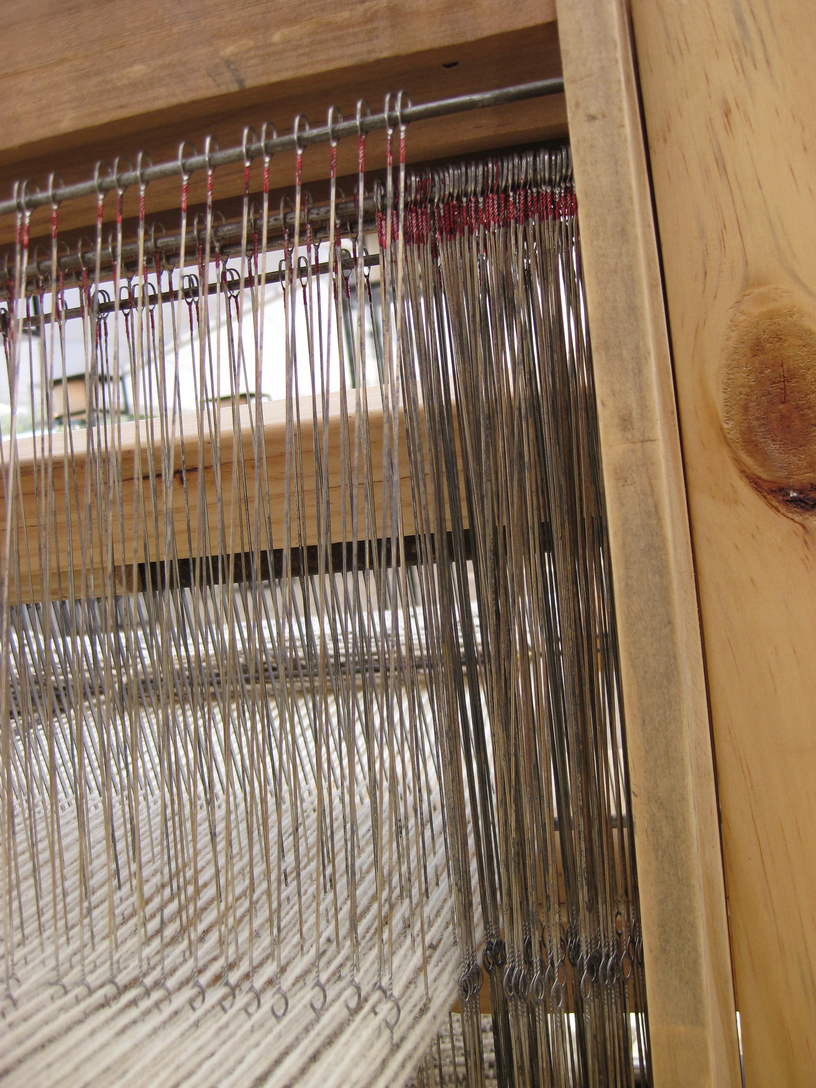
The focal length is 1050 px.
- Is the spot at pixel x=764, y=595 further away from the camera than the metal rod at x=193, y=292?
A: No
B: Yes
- A
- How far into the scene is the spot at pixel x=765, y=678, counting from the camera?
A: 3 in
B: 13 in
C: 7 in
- C
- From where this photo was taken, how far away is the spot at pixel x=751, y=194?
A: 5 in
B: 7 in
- B
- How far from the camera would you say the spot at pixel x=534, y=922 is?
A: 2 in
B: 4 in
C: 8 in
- C
